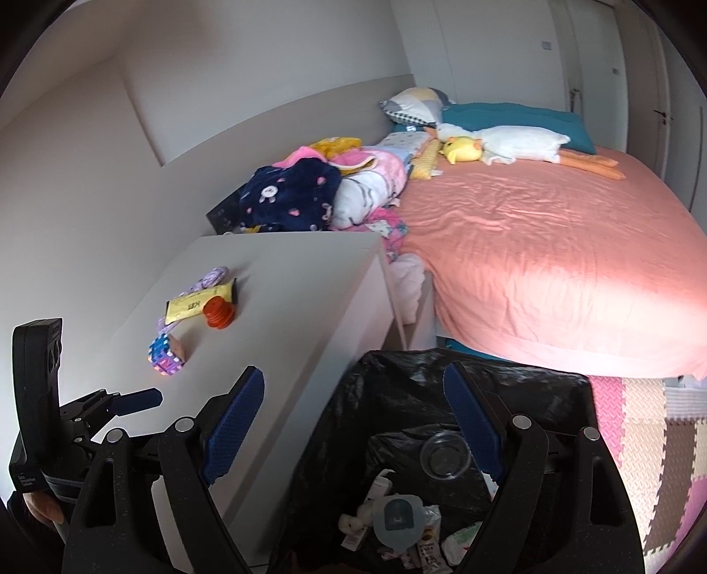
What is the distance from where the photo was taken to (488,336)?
2.678ft

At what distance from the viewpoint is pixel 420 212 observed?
2.996 feet

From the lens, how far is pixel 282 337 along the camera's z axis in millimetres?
299

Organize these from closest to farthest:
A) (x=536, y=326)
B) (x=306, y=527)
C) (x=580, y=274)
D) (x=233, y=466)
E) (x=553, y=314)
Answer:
(x=233, y=466) < (x=306, y=527) < (x=580, y=274) < (x=553, y=314) < (x=536, y=326)

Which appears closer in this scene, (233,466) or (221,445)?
(221,445)

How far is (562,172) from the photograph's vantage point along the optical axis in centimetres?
91.7

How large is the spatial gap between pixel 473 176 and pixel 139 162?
122.0 cm

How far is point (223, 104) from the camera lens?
1.840 feet

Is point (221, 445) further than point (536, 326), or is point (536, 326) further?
point (536, 326)

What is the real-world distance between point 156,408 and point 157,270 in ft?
1.26

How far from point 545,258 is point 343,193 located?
2.009 feet

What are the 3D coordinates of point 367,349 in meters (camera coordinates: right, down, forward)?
(0.021, 0.080, 0.408)

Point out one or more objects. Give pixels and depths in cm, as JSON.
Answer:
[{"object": "coloured foam cube", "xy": [166, 354], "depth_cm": 28.5}, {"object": "orange cap", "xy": [218, 311], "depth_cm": 32.1}, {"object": "pink sheet", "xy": [553, 247], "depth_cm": 65.0}, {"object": "plush duck", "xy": [499, 144], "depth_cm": 107.4}, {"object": "grey table", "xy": [283, 309], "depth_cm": 33.1}, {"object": "black trash bag", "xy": [389, 380], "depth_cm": 36.9}]

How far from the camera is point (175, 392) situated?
28.0 cm

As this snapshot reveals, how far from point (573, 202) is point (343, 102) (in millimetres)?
1121

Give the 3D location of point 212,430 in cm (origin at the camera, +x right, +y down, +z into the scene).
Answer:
(-4.5, 4.2, 7.0)

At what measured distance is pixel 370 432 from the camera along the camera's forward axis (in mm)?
410

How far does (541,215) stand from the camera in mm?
759
